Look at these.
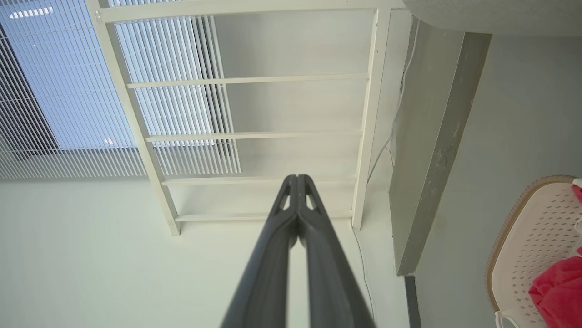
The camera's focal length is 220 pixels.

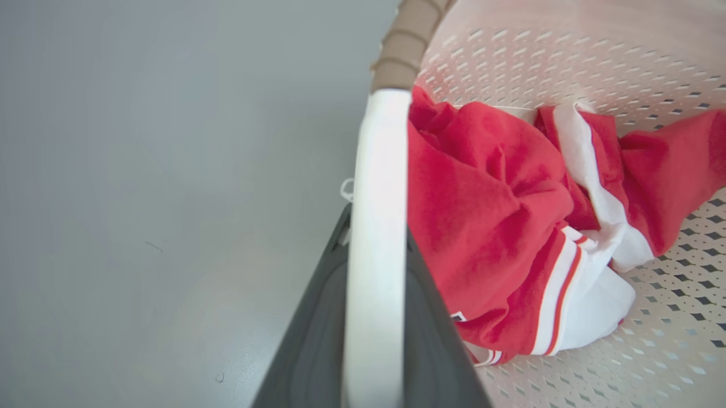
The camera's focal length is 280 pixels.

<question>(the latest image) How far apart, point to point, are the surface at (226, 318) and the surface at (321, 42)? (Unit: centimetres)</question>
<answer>Approx. 38.0 cm.</answer>
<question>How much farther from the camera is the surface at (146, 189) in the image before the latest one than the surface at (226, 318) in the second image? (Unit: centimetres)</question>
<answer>80.5 cm.</answer>
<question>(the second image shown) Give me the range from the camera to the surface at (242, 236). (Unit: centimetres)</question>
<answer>Approx. 34.4 cm.</answer>
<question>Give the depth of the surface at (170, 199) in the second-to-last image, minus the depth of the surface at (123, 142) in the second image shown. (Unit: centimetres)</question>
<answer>65.7 cm.</answer>
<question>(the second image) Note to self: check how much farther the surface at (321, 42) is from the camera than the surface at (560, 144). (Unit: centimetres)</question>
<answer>Approx. 18.2 cm.</answer>
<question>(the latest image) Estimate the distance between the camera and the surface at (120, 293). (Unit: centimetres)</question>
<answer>Approx. 30.3 cm.</answer>
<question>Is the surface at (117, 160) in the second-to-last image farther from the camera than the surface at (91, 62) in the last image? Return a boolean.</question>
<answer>True</answer>
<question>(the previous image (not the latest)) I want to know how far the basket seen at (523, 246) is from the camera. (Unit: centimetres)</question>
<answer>Approx. 35.0 cm.</answer>
